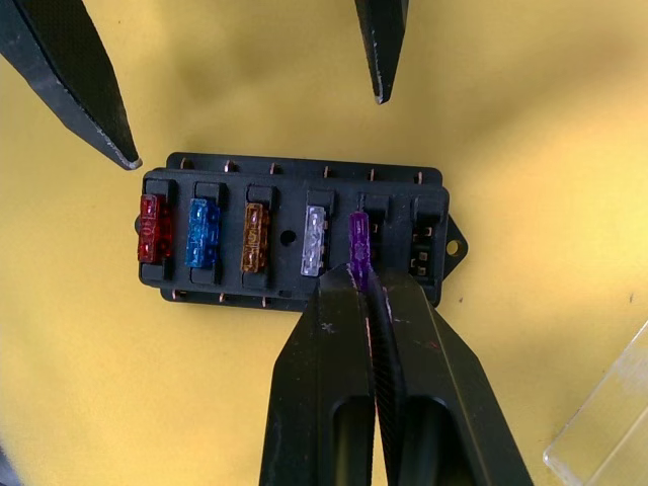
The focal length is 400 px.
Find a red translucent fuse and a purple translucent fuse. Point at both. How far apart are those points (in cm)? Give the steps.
Red translucent fuse: at (154, 247), depth ≈ 12.0 cm
Purple translucent fuse: at (358, 220), depth ≈ 10.9 cm
Gap across the image ≈ 6.1 cm
Depth gap = 12.0 - 10.9 = 1.1 cm
Total distance = sqrt(gap across the image^2 + depth gap^2) = sqrt(6.1^2 + 1.1^2) = 6.2 cm
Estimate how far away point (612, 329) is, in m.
0.136
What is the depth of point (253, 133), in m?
0.145
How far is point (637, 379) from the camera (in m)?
0.134
